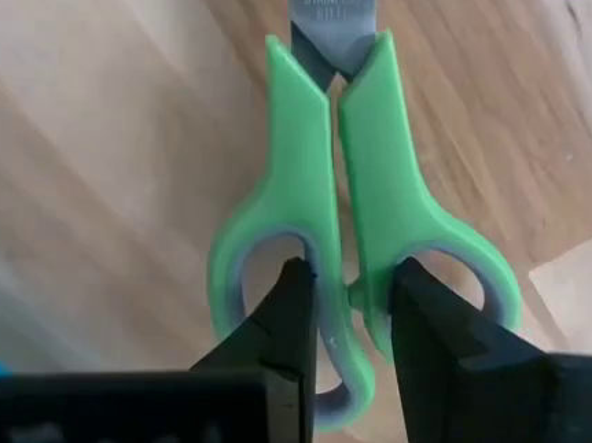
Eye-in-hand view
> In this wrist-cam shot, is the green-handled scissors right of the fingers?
yes
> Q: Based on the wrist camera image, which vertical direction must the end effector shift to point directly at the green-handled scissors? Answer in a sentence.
Shift up.
